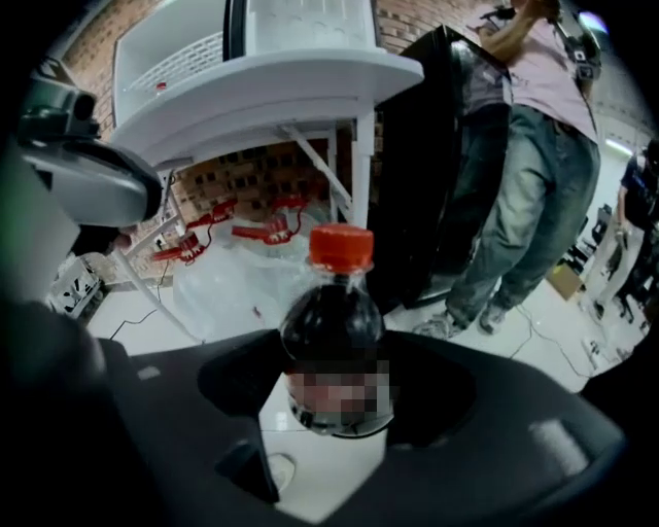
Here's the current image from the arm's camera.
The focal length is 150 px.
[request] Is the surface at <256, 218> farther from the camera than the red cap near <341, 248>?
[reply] Yes
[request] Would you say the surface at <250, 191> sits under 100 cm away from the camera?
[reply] Yes
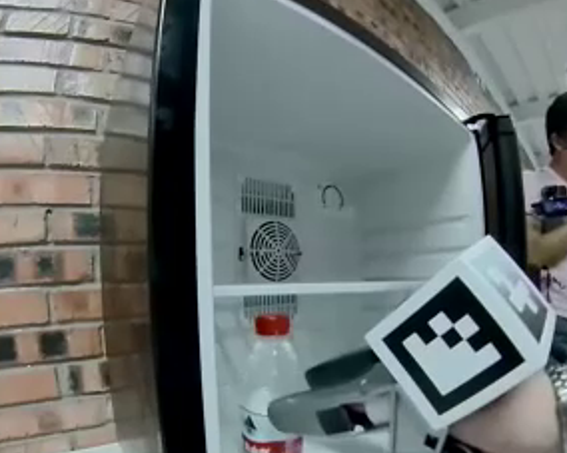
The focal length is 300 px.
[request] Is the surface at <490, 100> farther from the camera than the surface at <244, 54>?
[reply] Yes
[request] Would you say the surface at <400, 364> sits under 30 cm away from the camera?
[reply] Yes
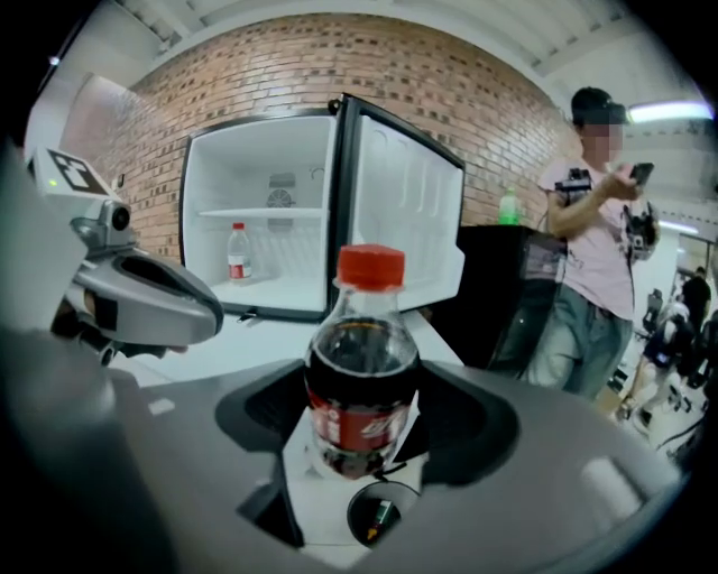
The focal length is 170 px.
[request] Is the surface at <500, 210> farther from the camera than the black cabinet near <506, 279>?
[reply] Yes
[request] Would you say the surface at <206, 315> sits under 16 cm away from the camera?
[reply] Yes
